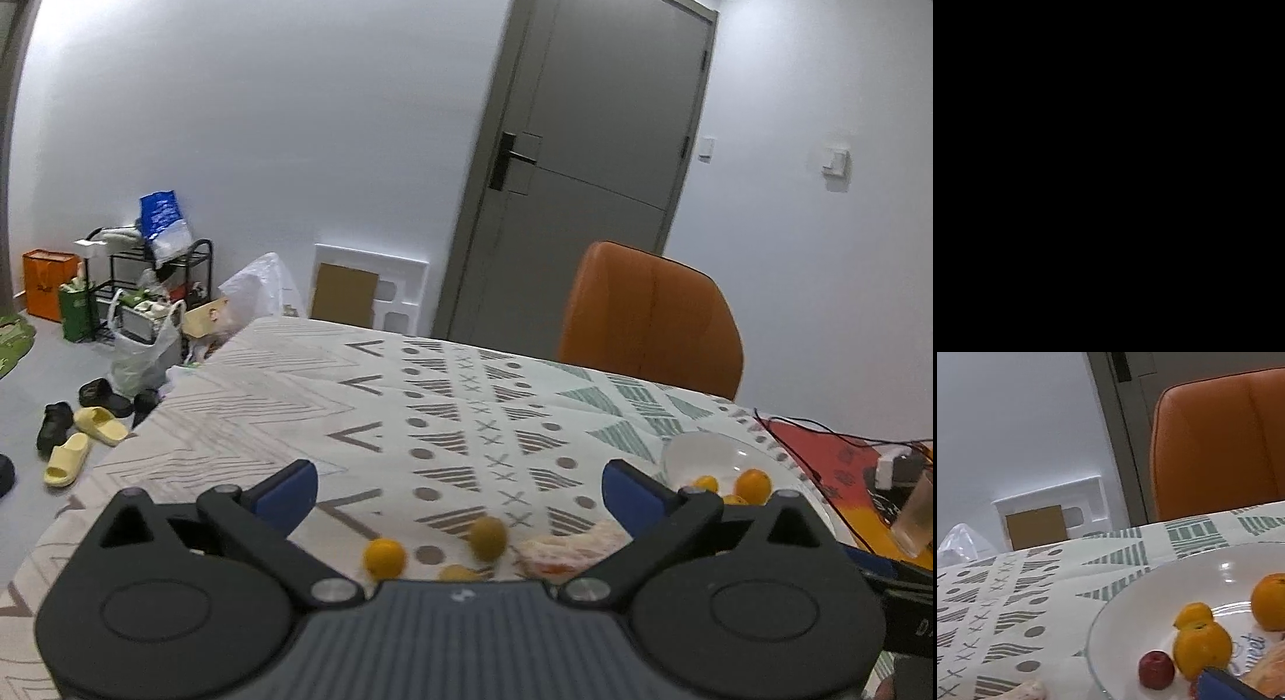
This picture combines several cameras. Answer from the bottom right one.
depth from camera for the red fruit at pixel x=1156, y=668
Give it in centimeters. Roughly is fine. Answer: 26 centimeters
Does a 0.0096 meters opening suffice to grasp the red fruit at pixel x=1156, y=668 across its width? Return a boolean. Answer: false
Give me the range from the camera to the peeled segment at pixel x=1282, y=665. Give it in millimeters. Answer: 219 millimeters
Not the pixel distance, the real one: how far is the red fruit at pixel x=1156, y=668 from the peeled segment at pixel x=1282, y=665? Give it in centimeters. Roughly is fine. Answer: 8 centimeters
